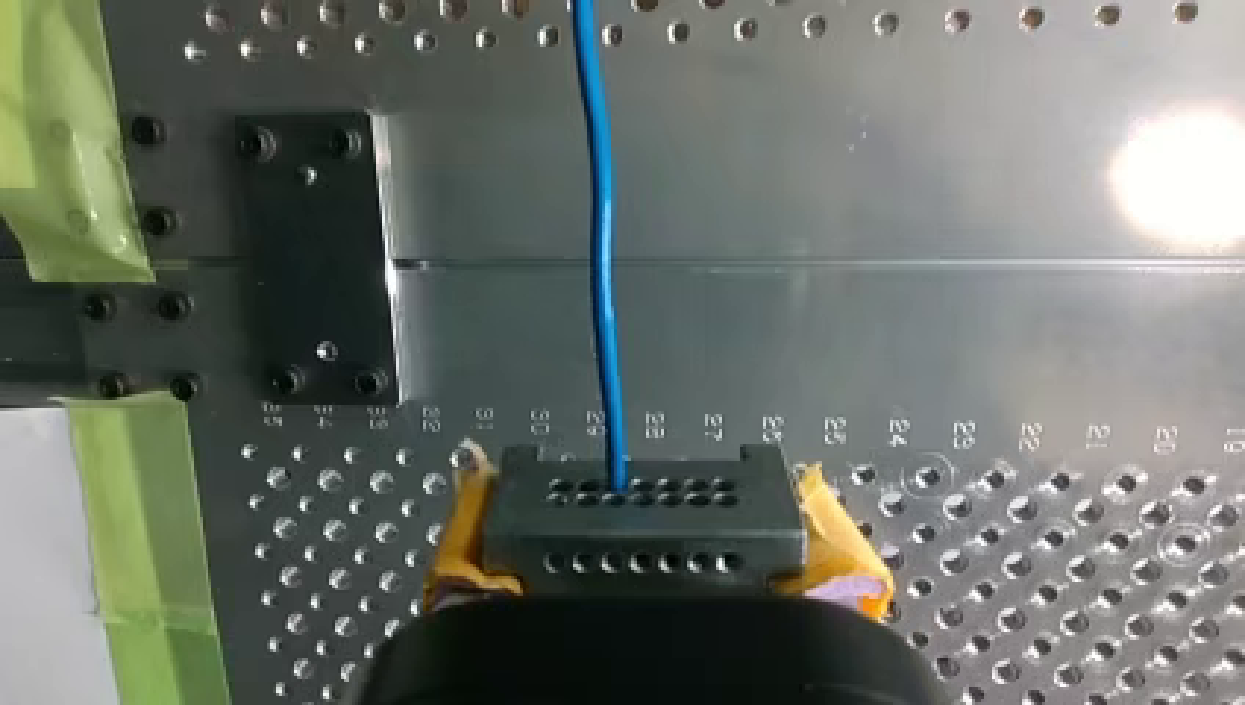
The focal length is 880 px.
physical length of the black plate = 9.8 centimeters.
